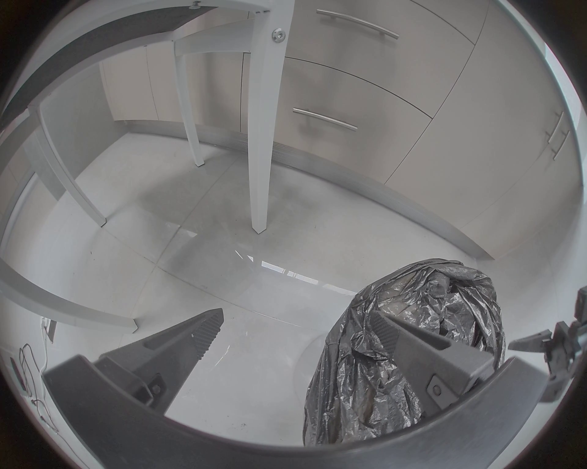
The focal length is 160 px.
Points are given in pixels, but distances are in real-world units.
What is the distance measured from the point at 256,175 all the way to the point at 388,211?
0.51 meters

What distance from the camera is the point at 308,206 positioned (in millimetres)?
458

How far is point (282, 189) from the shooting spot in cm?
47.3

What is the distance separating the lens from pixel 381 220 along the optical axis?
1.630 feet

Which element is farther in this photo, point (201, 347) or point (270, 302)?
point (270, 302)

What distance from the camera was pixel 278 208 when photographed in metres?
0.43

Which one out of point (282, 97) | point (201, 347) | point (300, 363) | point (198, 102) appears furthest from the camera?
point (198, 102)

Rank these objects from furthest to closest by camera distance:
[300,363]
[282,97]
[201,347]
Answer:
[282,97] > [300,363] > [201,347]

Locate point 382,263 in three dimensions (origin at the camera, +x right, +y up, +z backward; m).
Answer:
(0.252, -0.083, -0.410)

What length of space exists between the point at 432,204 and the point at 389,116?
1.035ft

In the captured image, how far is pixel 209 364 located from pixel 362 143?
0.59 m

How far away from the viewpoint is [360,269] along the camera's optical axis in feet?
1.27

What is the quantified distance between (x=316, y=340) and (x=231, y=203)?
390 millimetres

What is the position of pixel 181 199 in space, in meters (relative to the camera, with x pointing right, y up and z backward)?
(-0.315, 0.098, -0.384)

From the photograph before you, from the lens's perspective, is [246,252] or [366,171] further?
[366,171]

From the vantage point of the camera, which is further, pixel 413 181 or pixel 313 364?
pixel 413 181

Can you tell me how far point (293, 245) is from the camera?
38.3cm

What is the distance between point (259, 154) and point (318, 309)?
311 millimetres

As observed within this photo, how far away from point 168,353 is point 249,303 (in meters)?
0.27

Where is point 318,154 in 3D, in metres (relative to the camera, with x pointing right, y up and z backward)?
(0.070, 0.222, -0.408)

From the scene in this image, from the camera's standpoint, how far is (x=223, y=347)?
9.55 inches

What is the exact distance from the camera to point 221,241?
1.152 feet

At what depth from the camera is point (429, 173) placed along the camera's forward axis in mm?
331
